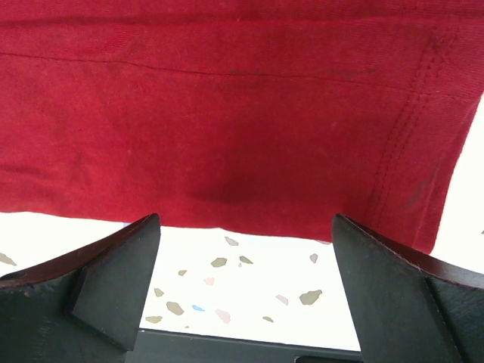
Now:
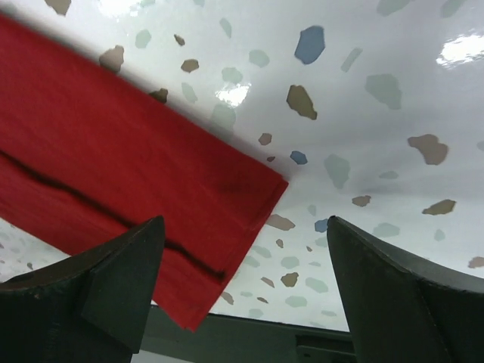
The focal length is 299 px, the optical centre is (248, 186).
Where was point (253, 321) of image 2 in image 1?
[248, 341]
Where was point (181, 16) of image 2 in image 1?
out of view
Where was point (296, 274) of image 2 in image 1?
[319, 292]
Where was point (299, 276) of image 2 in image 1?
[323, 294]
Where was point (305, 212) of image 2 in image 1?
hidden
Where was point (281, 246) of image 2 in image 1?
[314, 262]
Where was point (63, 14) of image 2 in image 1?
out of view
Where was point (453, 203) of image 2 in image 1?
out of view
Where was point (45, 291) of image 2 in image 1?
on the gripper
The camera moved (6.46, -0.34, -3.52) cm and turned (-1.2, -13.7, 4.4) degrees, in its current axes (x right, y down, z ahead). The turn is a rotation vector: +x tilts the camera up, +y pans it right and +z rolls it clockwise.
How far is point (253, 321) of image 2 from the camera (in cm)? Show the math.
Same point in image 1: (248, 341)
Lens distortion: small
Without the rotation = (248, 341) rotated by (1.2, 13.7, -4.4) degrees = (333, 335)
Disparity in x = 333 − 253 = 80 px
Pixels from centre = 333 − 248 = 85 px
Depth = (focal length × move right − pixels from centre × move ahead) / disparity = (299 × 6.46 − 85 × (-3.52)) / 80 = (1931.54 − (-299.2)) / 80 = 2230.74 / 80 = 27.9 cm
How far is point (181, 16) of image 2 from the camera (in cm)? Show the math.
Same point in image 1: out of view, so can't triangulate
Depth by eye ≈ 13.6 cm
